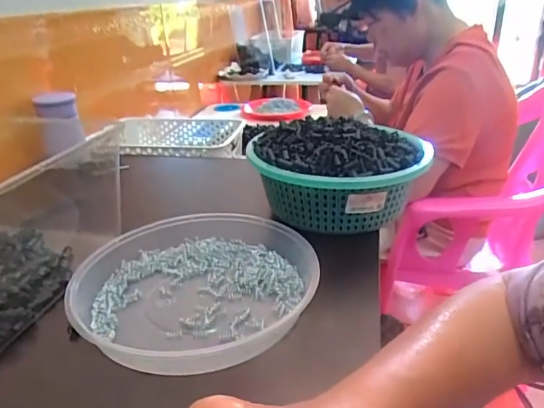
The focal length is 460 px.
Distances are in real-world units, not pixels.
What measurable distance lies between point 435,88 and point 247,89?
1.64 m

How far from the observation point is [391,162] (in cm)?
54.0

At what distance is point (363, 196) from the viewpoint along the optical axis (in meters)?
0.53

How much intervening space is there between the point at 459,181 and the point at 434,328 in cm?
77.1

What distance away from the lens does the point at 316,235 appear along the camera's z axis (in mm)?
580

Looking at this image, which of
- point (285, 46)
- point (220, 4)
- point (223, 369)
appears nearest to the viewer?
point (223, 369)

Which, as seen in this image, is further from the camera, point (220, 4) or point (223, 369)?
point (220, 4)

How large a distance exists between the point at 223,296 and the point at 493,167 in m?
0.77

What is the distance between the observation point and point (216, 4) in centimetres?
204.1

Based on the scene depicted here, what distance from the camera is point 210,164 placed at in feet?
2.89

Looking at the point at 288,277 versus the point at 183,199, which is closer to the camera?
the point at 288,277

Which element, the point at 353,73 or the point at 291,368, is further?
the point at 353,73

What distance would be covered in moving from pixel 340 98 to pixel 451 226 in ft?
1.33

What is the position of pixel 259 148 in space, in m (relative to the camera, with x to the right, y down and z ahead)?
(-0.016, -0.071, 0.595)

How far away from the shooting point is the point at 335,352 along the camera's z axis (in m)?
0.43

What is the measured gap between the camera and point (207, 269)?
51.6cm

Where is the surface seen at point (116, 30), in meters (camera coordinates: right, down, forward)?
(-0.391, -0.439, 1.181)

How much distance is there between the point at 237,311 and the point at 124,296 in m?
0.12

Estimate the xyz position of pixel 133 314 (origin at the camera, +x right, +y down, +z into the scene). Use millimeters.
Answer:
(-133, 106, 450)

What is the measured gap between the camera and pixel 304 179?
1.707 ft

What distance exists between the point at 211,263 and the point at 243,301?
8.2 centimetres

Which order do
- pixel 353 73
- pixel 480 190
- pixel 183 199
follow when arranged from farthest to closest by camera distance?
pixel 353 73 > pixel 480 190 > pixel 183 199

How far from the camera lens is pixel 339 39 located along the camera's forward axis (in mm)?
2362
